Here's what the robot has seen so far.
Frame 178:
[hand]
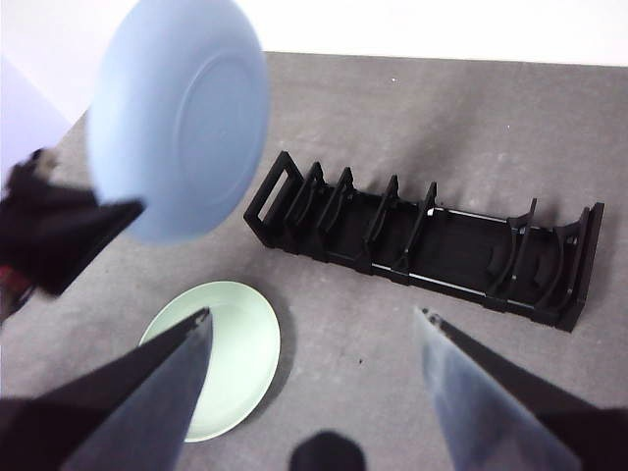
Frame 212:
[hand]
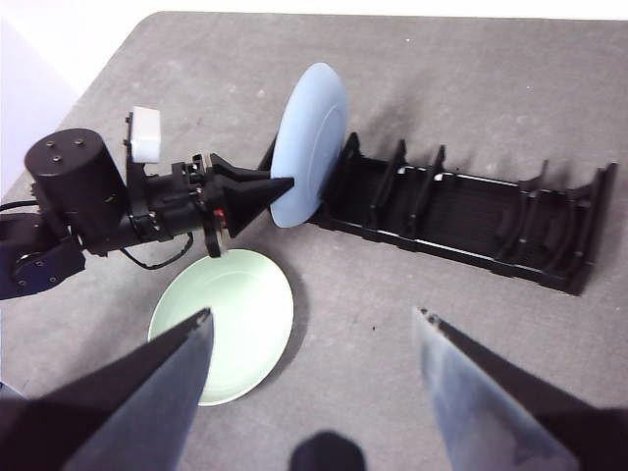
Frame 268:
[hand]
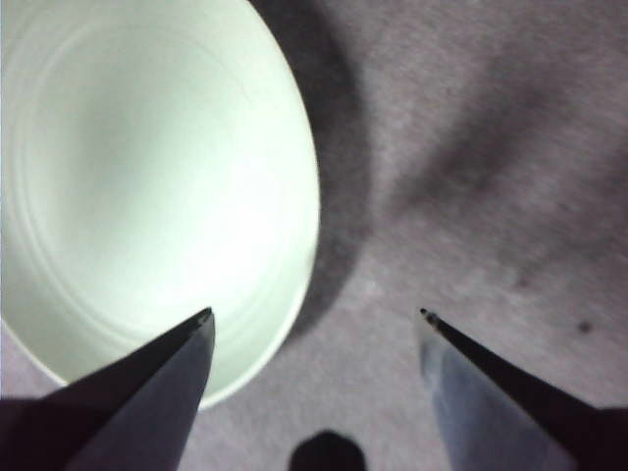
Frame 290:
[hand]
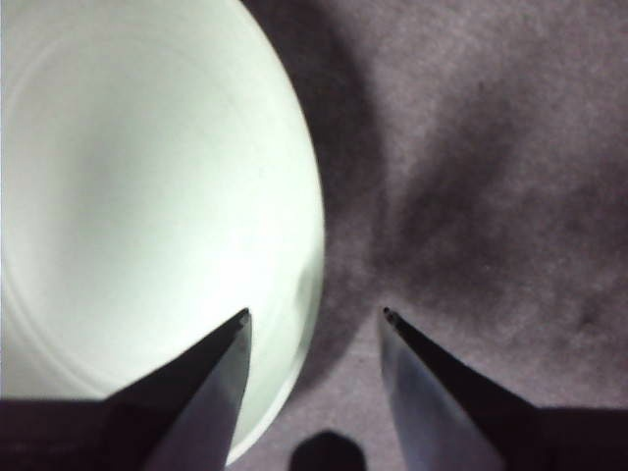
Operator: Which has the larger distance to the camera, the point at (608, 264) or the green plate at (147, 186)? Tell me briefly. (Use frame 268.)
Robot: The green plate at (147, 186), by depth.
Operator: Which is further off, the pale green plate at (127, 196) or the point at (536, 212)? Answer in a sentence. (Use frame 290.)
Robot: The pale green plate at (127, 196) is farther.
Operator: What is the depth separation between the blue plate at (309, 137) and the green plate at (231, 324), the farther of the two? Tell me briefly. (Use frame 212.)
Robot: By about 10.4 cm.
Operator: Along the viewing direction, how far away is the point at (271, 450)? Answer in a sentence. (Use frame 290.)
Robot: Its depth is about 17.4 cm.
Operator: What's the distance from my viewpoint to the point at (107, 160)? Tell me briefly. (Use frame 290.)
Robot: Looks like 18.0 cm.
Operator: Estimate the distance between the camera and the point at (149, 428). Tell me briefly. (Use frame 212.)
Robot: Roughly 8.9 cm.
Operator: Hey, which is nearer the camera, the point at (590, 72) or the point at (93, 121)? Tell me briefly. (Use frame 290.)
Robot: Closer: the point at (590, 72)
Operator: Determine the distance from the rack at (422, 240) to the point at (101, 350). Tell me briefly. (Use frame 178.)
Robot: Somewhere around 47.0 cm.
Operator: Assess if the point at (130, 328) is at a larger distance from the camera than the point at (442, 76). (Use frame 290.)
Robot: yes
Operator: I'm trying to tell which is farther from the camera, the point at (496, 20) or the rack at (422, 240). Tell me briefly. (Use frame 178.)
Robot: The point at (496, 20), I'd say.
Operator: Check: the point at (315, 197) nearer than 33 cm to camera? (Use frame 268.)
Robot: yes
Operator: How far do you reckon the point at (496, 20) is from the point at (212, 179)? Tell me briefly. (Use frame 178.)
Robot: roughly 53.1 cm
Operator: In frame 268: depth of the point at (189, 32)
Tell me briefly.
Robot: About 18.2 cm from the camera.
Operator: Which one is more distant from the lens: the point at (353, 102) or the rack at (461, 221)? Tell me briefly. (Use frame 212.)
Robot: the point at (353, 102)
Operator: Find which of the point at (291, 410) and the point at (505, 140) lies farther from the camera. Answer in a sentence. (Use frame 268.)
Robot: The point at (291, 410) sits farther back.
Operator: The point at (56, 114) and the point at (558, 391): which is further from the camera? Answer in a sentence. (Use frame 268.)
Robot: The farther one is the point at (56, 114).
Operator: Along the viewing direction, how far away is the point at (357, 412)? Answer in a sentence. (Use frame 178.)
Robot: That's 49.2 cm.
